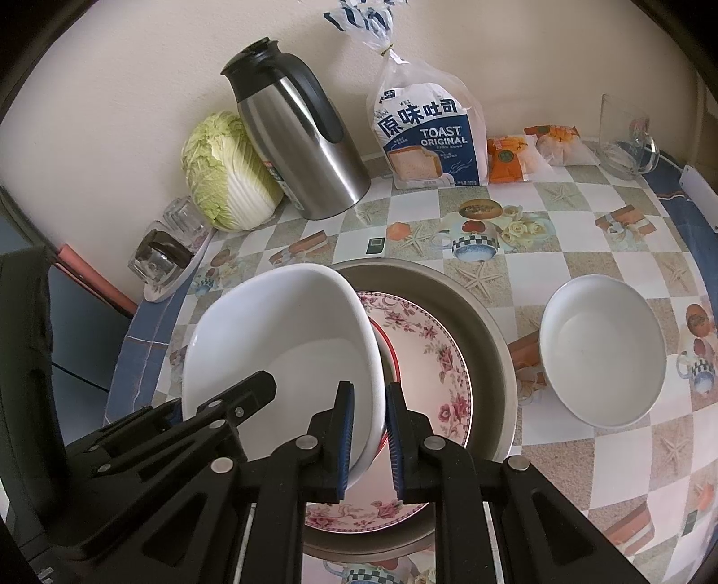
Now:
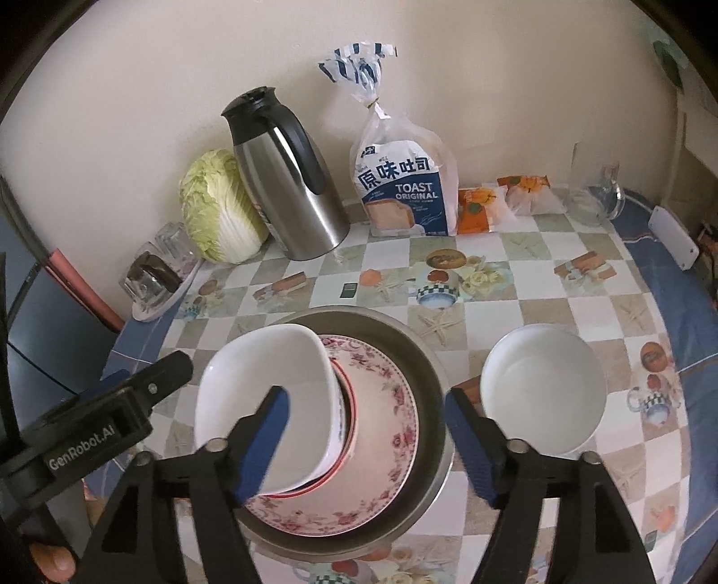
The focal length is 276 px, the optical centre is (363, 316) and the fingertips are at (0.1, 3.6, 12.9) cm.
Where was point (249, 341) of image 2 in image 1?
[259, 285]
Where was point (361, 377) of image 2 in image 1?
[399, 338]
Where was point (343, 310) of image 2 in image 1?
[374, 263]
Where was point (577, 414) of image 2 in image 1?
[638, 378]
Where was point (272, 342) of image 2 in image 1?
[289, 287]
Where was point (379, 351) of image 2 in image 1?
[419, 307]
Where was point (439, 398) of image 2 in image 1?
[495, 360]
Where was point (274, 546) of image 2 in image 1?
[305, 544]
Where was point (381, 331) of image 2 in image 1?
[420, 284]
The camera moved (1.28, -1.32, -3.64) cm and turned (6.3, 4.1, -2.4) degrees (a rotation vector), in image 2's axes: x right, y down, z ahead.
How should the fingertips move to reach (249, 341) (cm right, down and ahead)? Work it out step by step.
Match in image 1: (259, 285)
Lens distortion: too large to triangulate
Depth ≈ 18.1 cm
Right of the camera ≈ -8.0 cm
Down from the camera ≈ 1.7 cm
From the fingertips = (right, down, depth) − fingertips = (-8.0, 1.7, 18.1) − (0.1, 3.6, 12.9) = (-8.1, -1.9, 5.2) cm
If I closed now, would that point be between the fingertips? no
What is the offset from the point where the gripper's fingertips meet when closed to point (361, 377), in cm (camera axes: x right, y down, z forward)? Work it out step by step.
Match in image 1: (399, 338)
Lens distortion: small
With the camera's turn undone = (399, 338) rotated by (-6.3, -4.1, 2.4) degrees = (378, 370)
Shift in x = 378 − 361 = 17 px
Pixels from centre = 378 − 363 = 15 px
Depth = (focal length × move right − pixels from centre × move ahead) / shift = (276 × 1.28 − 15 × (-3.64)) / 17 = (353.28 − (-54.6)) / 17 = 407.88 / 17 = 24.0 cm
Right of the camera = (x − centre x) × depth / focal length = (361 − 363) × 24.0 / 276 = -0.2 cm
Down from the camera = (y − centre y) × depth / focal length = (377 − 316) × 24.0 / 276 = 5.3 cm
From the fingertips = (right, down, depth) − fingertips = (-0.2, 5.3, 24.0) − (0.1, 3.6, 12.9) = (-0.3, 1.7, 11.1) cm
If I closed now, would that point be between the fingertips? no
